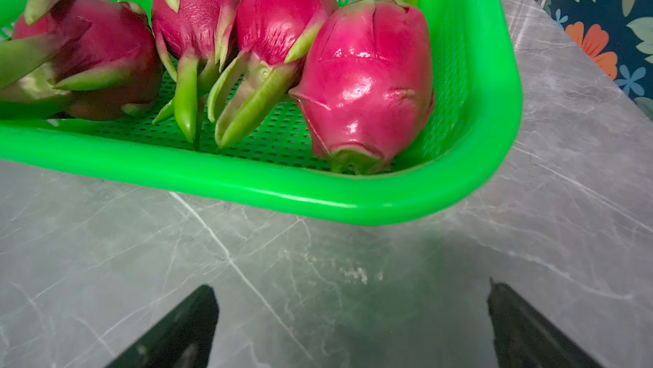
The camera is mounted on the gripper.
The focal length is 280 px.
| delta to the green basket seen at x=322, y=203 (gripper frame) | 0.7 centimetres to the left, then 2.8 centimetres up, then 1.5 centimetres forward |
